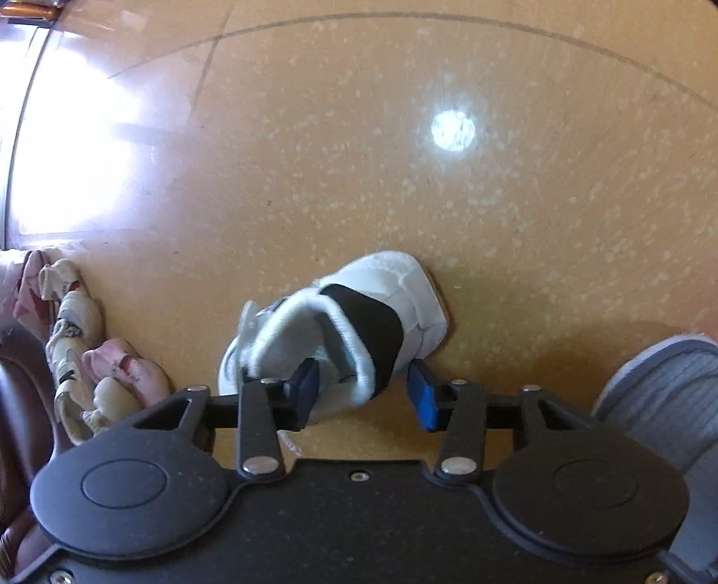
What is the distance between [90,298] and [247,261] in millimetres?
349

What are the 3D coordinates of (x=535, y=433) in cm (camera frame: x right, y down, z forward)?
(4.1, 3.1, 6.2)

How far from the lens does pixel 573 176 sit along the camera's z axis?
14.7cm

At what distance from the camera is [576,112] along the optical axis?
137 mm

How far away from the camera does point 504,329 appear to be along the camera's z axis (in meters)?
0.175

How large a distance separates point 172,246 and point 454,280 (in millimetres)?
252

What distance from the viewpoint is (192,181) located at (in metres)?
0.252

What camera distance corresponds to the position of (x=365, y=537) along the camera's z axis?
40mm

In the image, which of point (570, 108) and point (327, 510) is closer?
point (327, 510)

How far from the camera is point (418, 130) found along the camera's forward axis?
0.585 feet

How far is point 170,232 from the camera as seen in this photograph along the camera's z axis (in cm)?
27.2

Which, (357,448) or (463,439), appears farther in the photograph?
(357,448)

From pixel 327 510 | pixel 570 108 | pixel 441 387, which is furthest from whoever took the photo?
pixel 570 108

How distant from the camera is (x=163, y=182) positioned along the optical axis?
0.268m

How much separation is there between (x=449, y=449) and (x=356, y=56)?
0.238m

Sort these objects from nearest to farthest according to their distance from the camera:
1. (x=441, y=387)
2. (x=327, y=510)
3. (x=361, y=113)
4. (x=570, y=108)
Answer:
(x=327, y=510)
(x=441, y=387)
(x=570, y=108)
(x=361, y=113)

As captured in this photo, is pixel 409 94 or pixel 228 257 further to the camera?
pixel 228 257

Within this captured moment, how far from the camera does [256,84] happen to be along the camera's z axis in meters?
0.217

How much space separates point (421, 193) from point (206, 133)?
7.85 inches

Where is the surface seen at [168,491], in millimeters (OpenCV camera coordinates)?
(-33, 35, 43)

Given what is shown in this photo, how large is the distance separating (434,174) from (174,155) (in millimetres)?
243

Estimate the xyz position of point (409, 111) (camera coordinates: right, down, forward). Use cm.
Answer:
(3.3, -11.6, 17.9)

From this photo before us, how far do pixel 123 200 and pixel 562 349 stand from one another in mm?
447
